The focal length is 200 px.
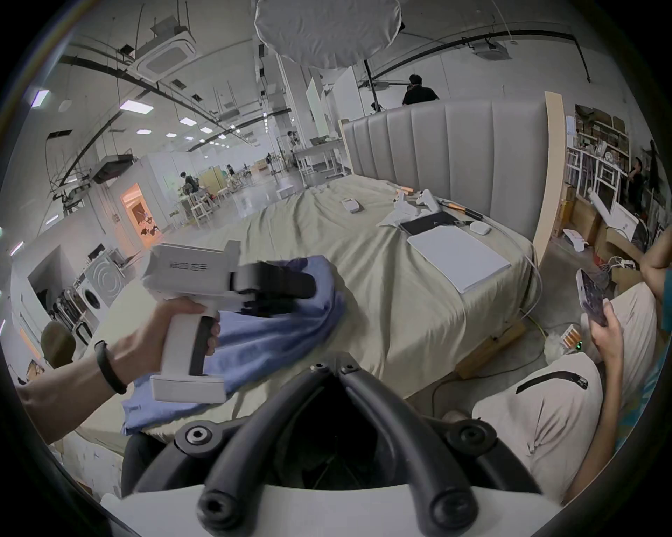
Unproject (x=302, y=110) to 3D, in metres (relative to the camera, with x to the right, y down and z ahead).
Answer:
(-0.956, -4.497, 4.416)

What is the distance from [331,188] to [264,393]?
1.02 metres

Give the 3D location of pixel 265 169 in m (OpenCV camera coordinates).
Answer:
(-2.470, -3.464, 6.065)

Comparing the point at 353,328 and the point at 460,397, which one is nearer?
the point at 353,328

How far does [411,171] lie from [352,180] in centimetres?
44.0

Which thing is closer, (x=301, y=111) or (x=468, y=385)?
(x=468, y=385)

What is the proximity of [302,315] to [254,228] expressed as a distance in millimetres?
665

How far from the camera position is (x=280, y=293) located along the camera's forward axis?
0.22 m

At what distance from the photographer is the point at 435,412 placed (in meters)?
0.52

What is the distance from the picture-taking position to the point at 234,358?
0.29 meters

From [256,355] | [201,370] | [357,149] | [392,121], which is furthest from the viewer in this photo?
[357,149]

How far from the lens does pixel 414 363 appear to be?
0.28m

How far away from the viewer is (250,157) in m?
5.96

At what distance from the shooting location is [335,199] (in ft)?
2.84

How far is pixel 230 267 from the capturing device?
0.701 feet

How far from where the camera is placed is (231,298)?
21.0 cm

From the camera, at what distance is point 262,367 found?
270mm

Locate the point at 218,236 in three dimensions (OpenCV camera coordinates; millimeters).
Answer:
(-620, -169, 925)

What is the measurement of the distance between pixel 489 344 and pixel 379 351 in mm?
644

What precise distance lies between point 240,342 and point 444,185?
2.428 ft

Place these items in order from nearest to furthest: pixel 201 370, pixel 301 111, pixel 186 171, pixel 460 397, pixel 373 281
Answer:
pixel 201 370 → pixel 373 281 → pixel 460 397 → pixel 301 111 → pixel 186 171

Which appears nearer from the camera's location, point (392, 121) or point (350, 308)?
point (350, 308)

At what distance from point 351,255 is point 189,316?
37.7 cm
